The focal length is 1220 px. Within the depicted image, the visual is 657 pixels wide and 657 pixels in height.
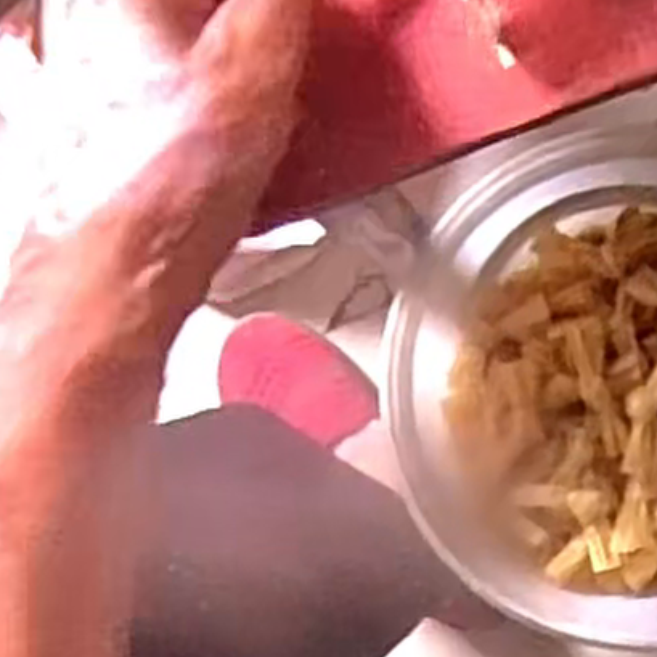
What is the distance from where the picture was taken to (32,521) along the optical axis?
0.262m

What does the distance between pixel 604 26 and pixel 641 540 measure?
1.132ft

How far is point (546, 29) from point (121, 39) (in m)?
0.117

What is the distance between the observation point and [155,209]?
0.276 m

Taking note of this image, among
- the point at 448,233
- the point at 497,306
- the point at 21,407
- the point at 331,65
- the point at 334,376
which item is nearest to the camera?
the point at 21,407

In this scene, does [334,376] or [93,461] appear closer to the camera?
[93,461]

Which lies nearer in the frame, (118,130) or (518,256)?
(118,130)

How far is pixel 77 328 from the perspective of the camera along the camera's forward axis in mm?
270

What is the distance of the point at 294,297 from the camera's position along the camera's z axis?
2.664 feet

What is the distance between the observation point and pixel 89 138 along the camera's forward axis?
28.5cm

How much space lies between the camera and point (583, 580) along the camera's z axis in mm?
625

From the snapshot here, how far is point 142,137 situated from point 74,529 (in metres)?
0.088

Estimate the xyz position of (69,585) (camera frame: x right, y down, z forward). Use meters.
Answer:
(-0.054, 0.055, 0.267)

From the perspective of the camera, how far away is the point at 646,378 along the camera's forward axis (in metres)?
0.620

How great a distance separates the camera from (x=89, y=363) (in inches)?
10.70

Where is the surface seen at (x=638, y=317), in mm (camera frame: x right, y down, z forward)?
(169, -6, 652)

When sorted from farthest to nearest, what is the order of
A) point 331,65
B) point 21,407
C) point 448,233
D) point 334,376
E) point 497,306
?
point 334,376 > point 497,306 > point 448,233 > point 331,65 > point 21,407

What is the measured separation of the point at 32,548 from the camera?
26.0 cm

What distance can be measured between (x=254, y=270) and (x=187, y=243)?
0.518 m

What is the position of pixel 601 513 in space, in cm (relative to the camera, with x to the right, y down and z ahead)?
(14.2, 9.6, 61.9)

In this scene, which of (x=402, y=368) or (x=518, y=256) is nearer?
(x=402, y=368)

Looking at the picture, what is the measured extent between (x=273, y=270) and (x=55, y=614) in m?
0.552

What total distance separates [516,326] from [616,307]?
0.056m
